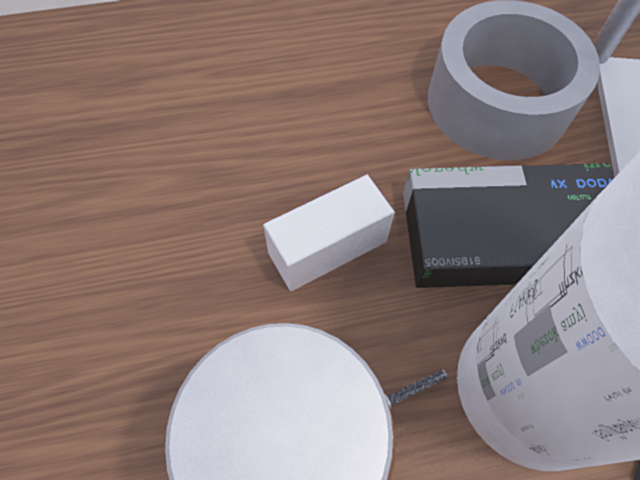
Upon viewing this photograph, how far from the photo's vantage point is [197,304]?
31.5 centimetres

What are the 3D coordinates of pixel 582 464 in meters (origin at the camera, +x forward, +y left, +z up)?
(0.233, -0.117, -0.100)

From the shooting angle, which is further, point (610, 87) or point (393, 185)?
point (610, 87)

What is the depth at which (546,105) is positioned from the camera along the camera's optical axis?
327 millimetres

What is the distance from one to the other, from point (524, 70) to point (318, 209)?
0.712 ft

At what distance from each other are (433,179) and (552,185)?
0.239ft

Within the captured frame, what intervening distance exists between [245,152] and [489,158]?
0.562ft

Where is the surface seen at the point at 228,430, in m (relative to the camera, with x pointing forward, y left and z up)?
(0.188, 0.033, -0.068)

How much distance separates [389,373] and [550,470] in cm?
9.5

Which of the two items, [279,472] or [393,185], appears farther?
[393,185]

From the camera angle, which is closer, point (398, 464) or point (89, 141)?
point (398, 464)

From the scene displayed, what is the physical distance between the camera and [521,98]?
0.329m

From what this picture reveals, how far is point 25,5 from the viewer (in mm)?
539

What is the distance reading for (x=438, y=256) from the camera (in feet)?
0.979

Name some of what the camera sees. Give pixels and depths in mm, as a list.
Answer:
- bolt (416, 387): 287 mm
- box (492, 218): 310 mm

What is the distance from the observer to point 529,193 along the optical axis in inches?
12.54

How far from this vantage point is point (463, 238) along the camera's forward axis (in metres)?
0.304

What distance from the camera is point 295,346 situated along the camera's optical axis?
0.202 metres
